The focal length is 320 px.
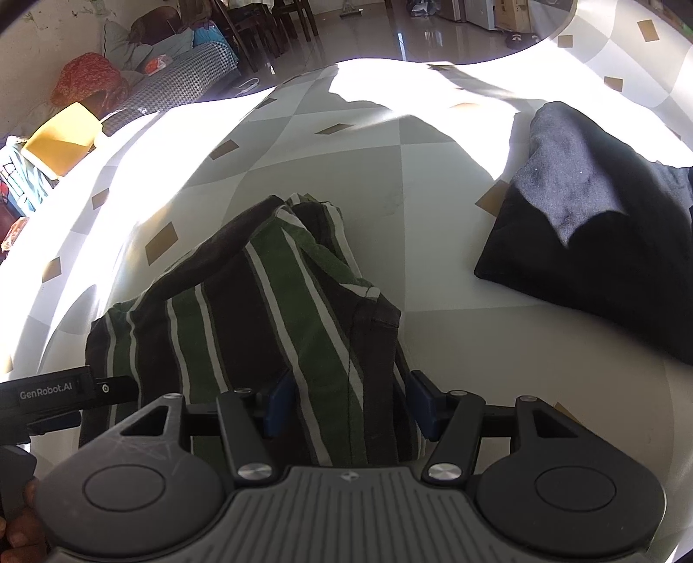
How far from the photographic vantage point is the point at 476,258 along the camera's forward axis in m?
0.20

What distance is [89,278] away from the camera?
387 mm

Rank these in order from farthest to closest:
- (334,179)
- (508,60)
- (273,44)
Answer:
(273,44), (508,60), (334,179)

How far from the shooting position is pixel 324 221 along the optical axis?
207 mm

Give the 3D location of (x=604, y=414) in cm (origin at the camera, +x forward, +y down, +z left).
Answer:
(12.5, 6.1, -13.8)

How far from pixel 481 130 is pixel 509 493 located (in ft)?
1.12

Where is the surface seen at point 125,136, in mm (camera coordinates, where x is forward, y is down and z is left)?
(612, -431, 585)

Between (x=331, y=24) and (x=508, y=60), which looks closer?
(x=508, y=60)

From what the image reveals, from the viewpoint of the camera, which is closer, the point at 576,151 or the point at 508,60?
the point at 576,151

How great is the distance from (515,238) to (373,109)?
1.111ft

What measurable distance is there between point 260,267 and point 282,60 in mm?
2475

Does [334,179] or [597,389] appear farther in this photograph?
[334,179]

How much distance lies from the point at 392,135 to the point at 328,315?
0.769ft

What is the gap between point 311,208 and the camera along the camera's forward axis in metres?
0.21

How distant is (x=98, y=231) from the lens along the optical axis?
440 millimetres

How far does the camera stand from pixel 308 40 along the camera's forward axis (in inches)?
83.96

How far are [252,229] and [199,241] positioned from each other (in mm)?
111

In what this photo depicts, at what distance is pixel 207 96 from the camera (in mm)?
1341

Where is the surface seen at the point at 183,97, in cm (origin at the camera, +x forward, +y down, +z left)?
(114.5, -95.6, 77.3)

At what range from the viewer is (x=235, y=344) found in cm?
18.4

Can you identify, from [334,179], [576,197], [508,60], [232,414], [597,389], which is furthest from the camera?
[508,60]

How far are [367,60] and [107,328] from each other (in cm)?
73.5

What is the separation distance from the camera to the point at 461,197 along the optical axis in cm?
23.8
